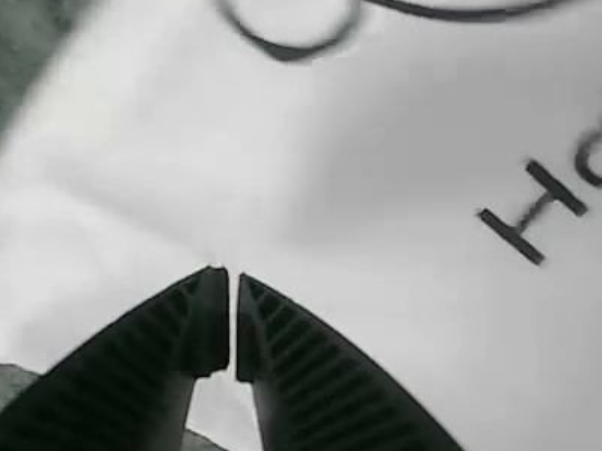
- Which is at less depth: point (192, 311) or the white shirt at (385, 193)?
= point (192, 311)
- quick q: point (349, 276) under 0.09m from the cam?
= No
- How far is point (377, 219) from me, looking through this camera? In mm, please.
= 172
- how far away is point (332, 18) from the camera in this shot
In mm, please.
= 148
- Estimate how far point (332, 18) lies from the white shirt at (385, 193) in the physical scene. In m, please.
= 0.045
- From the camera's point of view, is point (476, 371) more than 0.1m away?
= Yes
